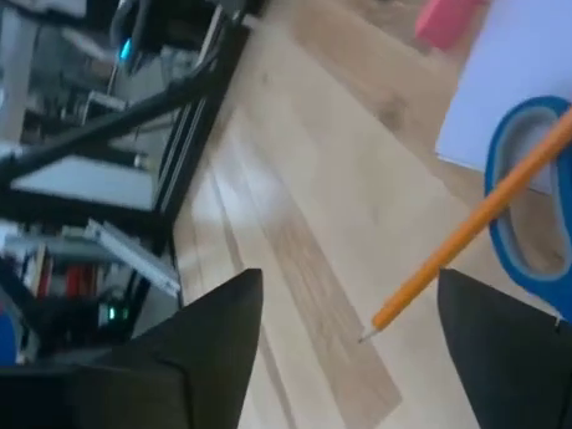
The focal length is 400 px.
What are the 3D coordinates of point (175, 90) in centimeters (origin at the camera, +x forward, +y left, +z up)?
(47.5, 12.7, 14.4)

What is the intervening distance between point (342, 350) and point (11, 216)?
457 mm

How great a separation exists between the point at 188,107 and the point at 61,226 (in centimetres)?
22.1

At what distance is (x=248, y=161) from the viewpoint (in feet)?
1.304

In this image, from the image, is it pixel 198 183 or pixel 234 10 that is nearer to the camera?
pixel 234 10

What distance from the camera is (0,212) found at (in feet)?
1.625

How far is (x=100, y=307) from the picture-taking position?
702mm

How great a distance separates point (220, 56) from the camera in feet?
1.517

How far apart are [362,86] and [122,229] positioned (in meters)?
0.416

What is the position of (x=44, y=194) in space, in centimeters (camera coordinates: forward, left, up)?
(51.1, 29.5, 2.5)

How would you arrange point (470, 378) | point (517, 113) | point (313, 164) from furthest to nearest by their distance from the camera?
1. point (313, 164)
2. point (517, 113)
3. point (470, 378)

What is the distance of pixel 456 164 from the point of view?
0.605 feet

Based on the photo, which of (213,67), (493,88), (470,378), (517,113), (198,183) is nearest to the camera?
(470,378)

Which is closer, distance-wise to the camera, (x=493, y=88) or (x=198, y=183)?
(x=493, y=88)

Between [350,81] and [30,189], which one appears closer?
[350,81]

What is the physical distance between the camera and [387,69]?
0.784ft

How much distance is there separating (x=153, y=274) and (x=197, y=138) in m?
0.181

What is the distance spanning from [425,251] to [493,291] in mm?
107

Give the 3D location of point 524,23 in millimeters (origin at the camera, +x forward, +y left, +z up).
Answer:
(164, -102, 82)

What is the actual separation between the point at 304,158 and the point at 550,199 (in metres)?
0.186

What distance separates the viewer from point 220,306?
80 mm

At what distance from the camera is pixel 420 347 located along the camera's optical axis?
0.608 ft

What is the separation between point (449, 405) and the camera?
167 mm
